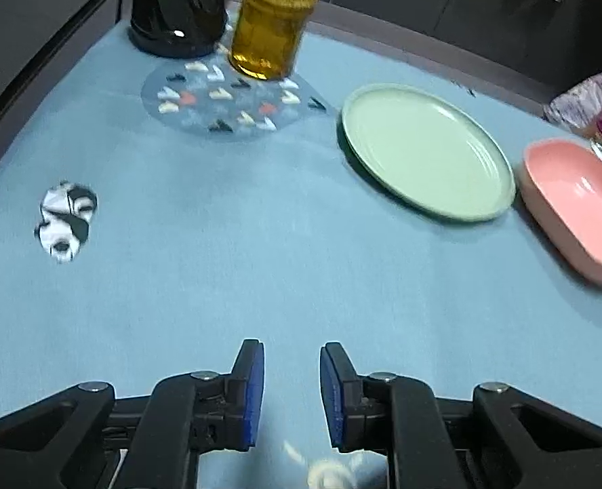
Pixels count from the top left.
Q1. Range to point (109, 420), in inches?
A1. about 3.5 in

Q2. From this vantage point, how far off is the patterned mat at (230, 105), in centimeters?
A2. about 34.8 cm

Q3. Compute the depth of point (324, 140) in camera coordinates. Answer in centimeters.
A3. about 35.2 cm

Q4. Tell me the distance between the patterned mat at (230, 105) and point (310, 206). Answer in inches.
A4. about 4.0 in

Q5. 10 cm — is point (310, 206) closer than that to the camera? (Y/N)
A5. N

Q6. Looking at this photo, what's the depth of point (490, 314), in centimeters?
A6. about 29.7 cm

